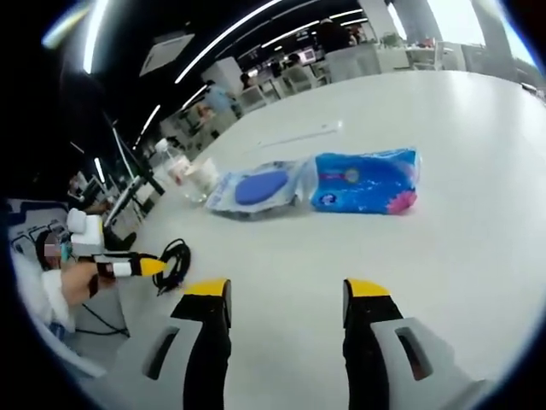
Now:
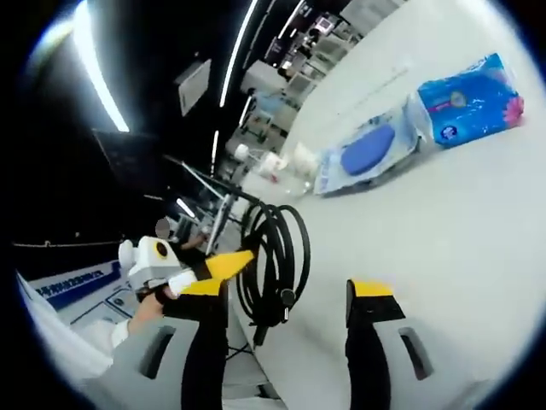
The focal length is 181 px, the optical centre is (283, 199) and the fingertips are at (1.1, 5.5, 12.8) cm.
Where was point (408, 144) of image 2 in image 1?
[287, 196]
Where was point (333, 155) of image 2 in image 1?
[232, 179]
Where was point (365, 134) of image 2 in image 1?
[265, 172]
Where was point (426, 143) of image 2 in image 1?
[301, 201]
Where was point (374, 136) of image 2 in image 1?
[270, 177]
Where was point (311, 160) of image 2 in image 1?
[214, 176]
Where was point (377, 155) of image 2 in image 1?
[264, 194]
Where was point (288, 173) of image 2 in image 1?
[191, 181]
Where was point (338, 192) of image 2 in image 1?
[222, 213]
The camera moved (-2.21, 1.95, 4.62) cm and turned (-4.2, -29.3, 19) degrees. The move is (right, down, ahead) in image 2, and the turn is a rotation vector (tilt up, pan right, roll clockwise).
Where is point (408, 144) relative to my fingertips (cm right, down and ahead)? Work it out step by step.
Same point in image 1: (287, 196)
Lens distortion: too large to triangulate
Depth: about 16.0 cm
Right of the camera: about 14.0 cm
Down from the camera: about -6.2 cm
From the fingertips = (right, down, depth) - fingertips = (14.0, -6.2, 16.0) - (1.1, 5.5, 12.8) = (12.9, -11.7, 3.2) cm
Between the fingers? no
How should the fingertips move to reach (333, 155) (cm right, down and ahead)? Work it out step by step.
Same point in image 1: (232, 179)
Lens distortion: too large to triangulate
Depth: about 32.5 cm
Right of the camera: about 9.4 cm
Down from the camera: about -8.4 cm
From the fingertips = (right, down, depth) - fingertips = (9.4, -8.4, 32.5) - (1.1, 5.5, 12.8) = (8.3, -13.9, 19.7) cm
Between the fingers? no
